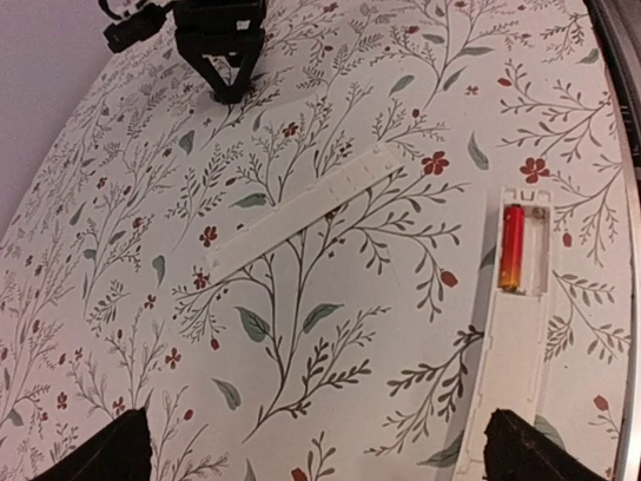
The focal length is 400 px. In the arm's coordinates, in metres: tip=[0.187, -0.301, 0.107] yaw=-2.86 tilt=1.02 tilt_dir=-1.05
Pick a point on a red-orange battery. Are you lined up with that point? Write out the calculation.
Red-orange battery: pixel (510, 269)
Where the gripper would land if lowered vertically: (396, 438)
Gap right in the picture ≈ 0.065 m
Gap up in the picture ≈ 0.071 m
Picture right, in the arm's axes = (cos(yaw), sin(yaw)) = (cos(-2.86), sin(-2.86)) = (-0.961, -0.278)
Picture up, in the arm's axes = (-sin(yaw), cos(yaw)) = (0.278, -0.961)
Move = gap right × picture right + gap up × picture up = 0.065 × (-0.961, -0.278) + 0.071 × (0.278, -0.961) = (-0.043, -0.086) m
Goal = tip + move = (0.187, -0.301) + (-0.043, -0.086) = (0.144, -0.387) m
Length of the move = √((-0.043)² + (-0.086)²) = 0.096 m
Lined up (within 0.02 m)? 0.096 ≥ 0.02, so no
